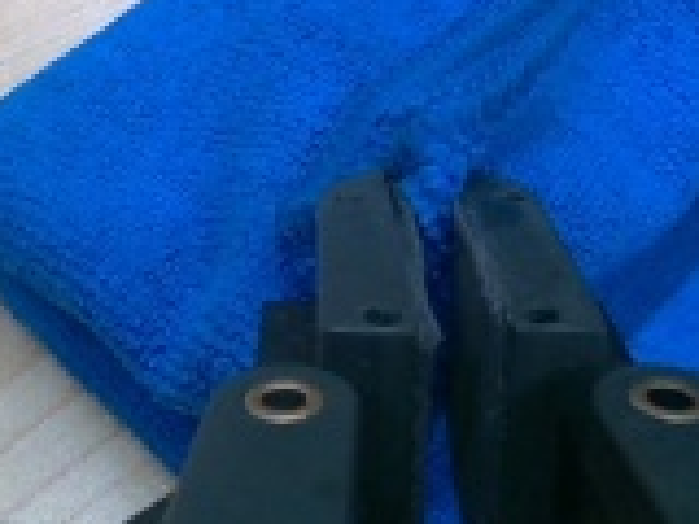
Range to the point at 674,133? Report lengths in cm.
Looks like 12.0 cm.
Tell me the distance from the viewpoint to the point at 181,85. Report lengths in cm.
I'd estimate 16.3 cm.
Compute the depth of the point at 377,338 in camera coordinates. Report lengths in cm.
7.7 cm or so.
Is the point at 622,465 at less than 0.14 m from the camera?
yes
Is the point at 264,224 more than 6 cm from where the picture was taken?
yes
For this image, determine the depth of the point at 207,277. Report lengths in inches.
That's 5.3 in.
